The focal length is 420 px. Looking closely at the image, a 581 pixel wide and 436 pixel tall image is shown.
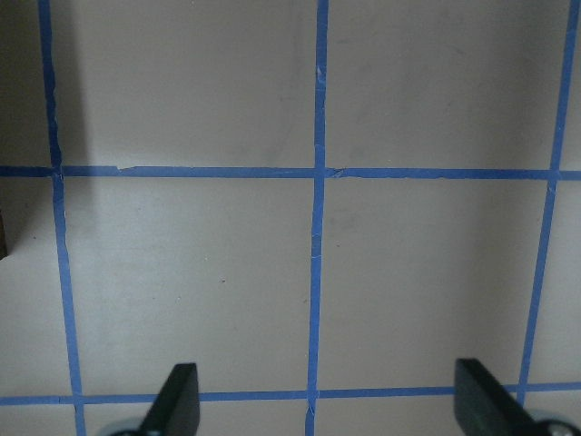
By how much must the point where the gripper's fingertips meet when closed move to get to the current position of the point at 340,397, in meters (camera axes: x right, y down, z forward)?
(0.042, 0.143, 0.312)

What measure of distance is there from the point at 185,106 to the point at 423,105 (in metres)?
0.229

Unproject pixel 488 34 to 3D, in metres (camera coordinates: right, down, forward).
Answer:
(0.188, -0.175, 0.403)

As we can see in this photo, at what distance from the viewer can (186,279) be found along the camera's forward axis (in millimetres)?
433

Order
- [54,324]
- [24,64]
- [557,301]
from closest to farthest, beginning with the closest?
[24,64] → [54,324] → [557,301]

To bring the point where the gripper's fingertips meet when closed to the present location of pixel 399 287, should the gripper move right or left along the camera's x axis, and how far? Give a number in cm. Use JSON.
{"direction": "right", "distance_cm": 10.3}

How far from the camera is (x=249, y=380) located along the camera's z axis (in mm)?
460

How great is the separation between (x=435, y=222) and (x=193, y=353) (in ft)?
0.950

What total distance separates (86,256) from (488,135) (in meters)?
0.420

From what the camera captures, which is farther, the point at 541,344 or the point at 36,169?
the point at 541,344

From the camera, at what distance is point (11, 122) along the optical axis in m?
0.390

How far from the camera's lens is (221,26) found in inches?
15.23

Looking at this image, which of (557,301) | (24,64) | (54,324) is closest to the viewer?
(24,64)

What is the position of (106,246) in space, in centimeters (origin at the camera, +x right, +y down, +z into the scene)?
(-18.5, 2.8, 42.1)

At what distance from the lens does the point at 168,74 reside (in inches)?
15.44

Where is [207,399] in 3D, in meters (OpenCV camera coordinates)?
(-0.093, 0.198, 0.462)

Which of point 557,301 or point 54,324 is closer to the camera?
point 54,324

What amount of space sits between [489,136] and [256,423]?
15.55 inches

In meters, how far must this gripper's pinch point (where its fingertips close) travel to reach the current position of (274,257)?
0.277

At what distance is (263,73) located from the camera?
397 mm

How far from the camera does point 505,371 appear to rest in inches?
18.84

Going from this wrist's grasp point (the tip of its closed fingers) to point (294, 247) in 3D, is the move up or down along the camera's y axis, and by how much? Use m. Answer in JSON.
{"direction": "up", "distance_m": 0.027}

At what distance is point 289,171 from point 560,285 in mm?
324

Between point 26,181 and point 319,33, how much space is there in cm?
31.1

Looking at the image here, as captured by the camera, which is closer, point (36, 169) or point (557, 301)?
point (36, 169)

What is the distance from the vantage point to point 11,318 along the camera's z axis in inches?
16.89

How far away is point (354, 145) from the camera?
41.7cm
